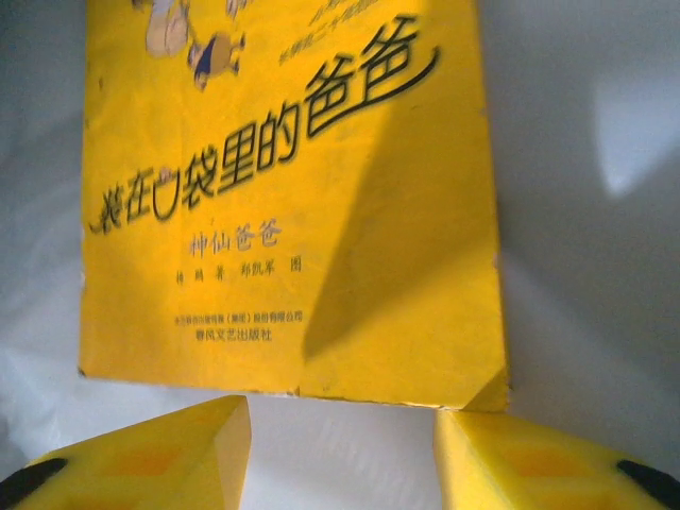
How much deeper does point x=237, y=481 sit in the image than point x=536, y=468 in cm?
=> Looks like 2.2 centimeters.
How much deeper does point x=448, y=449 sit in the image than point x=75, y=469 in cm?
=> Looks like 2.1 centimeters.
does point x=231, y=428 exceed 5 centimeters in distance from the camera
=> Yes.
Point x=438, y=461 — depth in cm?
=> Approximately 9.2 centimeters.
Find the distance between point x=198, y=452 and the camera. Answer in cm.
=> Estimated at 6.6 centimeters.
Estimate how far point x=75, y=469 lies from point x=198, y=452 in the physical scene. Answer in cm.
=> About 1.7 centimeters.
